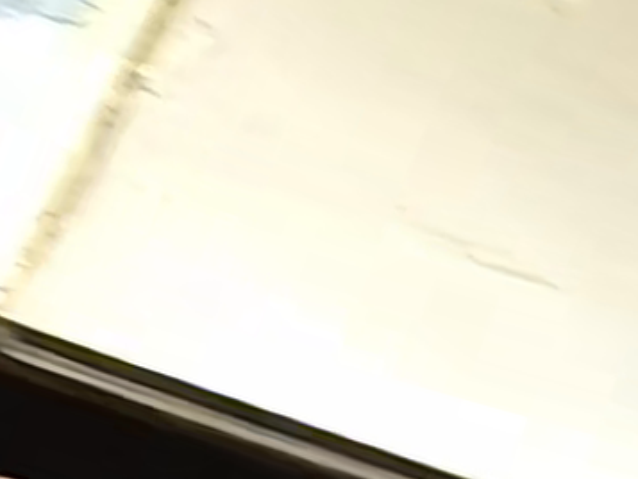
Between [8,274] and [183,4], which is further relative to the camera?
[183,4]

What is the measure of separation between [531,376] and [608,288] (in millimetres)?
45

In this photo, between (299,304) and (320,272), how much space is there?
0.015m

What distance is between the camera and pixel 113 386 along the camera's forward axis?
45.8cm

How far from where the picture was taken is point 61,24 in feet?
1.691

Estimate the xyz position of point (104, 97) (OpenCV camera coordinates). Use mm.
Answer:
(-87, -58, 497)

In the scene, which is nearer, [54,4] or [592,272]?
[592,272]

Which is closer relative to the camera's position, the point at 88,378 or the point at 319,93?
the point at 88,378

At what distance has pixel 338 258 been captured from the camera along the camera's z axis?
475 millimetres

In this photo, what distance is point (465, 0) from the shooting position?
537 mm

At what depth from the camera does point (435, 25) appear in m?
0.530

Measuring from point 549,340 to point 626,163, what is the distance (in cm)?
8.7

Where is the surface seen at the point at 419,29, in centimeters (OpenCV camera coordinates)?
(4.1, -8.7, 52.9)

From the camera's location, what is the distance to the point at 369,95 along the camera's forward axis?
509mm

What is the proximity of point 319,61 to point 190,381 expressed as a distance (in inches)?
5.82

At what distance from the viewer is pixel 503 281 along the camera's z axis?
0.469 meters

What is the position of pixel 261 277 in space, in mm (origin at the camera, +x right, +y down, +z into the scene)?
(-22, 15, 471)

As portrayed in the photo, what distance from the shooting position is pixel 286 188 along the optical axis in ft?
1.595

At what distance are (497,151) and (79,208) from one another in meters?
0.167

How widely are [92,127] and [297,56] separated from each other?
0.300ft

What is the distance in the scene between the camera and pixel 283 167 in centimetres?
49.0
